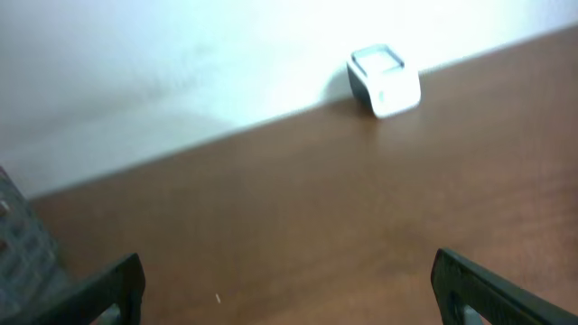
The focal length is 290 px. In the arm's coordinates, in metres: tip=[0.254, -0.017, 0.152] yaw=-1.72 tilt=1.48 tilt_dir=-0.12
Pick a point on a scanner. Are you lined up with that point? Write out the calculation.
Scanner: pixel (384, 81)
Spot straight below the gripper: below the picture
Gap right in the picture ≈ 0.133 m
Gap up in the picture ≈ 0.414 m
Picture right, in the arm's axes = (cos(yaw), sin(yaw)) = (cos(-1.72), sin(-1.72)) = (-0.149, -0.989)
Picture up, in the arm's axes = (-sin(yaw), cos(yaw)) = (0.989, -0.149)
Move = gap right × picture right + gap up × picture up = 0.133 × (-0.149, -0.989) + 0.414 × (0.989, -0.149) = (0.390, -0.193) m
Target = tip + move = (0.254, -0.017) + (0.390, -0.193) = (0.644, -0.210) m
Distance to move = √(0.390² + (-0.193)²) = 0.435 m
Lined up (within 0.02 m)? 0.435 ≥ 0.02, so no
